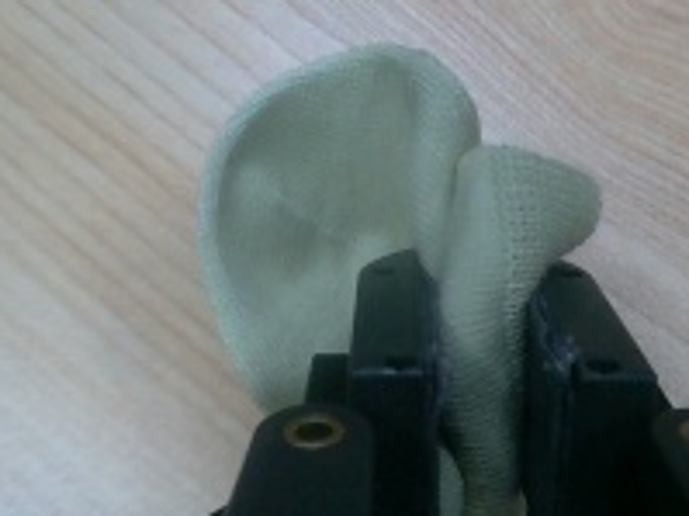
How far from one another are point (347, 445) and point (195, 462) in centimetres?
7.2

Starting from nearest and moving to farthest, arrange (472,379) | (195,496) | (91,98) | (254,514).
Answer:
(254,514) < (472,379) < (195,496) < (91,98)

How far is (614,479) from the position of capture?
0.08m

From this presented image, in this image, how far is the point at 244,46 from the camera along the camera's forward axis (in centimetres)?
16.4

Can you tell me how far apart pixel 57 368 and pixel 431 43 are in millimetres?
100

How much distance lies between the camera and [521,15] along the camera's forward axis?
16.4cm

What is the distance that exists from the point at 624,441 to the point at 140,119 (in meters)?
0.12

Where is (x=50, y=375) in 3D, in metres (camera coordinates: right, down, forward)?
(-0.054, 0.022, 0.142)

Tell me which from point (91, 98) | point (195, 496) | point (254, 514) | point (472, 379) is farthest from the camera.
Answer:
point (91, 98)

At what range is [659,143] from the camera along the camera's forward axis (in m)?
0.15

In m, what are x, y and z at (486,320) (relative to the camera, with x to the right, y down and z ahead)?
(0.018, 0.008, 0.092)

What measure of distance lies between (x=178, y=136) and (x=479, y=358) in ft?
0.30

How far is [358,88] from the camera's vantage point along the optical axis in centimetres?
10.8

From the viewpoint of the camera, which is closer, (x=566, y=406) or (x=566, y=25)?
(x=566, y=406)

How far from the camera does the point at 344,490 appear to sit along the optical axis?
0.06 meters

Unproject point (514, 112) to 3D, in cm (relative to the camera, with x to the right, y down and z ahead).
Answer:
(3.6, -3.0, 15.6)

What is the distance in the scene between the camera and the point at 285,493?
64 mm

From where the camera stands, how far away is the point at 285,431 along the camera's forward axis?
0.07 metres

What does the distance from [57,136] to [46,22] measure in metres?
0.03

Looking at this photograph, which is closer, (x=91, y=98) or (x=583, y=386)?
(x=583, y=386)

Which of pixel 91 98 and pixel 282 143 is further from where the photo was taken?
pixel 91 98

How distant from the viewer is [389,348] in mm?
80
